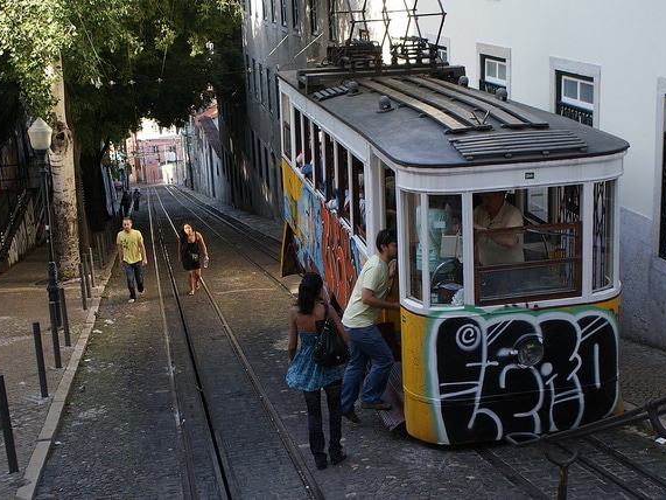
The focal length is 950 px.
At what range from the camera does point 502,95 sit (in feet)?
30.8

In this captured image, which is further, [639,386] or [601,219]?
[639,386]

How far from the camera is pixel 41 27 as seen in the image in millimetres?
15588

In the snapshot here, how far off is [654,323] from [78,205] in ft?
51.9

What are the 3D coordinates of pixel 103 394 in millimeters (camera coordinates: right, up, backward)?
(-2558, -1604, -10593)

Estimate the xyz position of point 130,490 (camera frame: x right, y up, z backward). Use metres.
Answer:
(-1.63, -1.92, -7.62)

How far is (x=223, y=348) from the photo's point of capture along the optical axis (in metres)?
12.3

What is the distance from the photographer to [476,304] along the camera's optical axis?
7.31 metres

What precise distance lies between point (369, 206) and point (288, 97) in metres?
5.66

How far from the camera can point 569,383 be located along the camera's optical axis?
757 centimetres

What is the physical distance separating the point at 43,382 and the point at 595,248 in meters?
6.16

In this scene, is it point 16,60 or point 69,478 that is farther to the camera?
point 16,60

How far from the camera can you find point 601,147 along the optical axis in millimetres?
7332

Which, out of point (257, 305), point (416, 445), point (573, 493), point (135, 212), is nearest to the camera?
point (573, 493)

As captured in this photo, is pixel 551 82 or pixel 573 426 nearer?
pixel 573 426

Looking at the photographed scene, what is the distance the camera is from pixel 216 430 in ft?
29.1

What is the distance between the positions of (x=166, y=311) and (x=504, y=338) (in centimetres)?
911

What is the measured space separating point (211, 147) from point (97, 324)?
44753mm

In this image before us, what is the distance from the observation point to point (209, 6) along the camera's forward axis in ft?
71.3

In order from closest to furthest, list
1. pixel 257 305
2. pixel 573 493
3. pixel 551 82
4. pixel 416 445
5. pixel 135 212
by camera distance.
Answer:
pixel 573 493 < pixel 416 445 < pixel 551 82 < pixel 257 305 < pixel 135 212

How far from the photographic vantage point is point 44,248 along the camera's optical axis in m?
26.6

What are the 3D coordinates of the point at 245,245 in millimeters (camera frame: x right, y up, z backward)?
(-2353, 110, -25545)

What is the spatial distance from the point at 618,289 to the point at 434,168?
1.83 meters
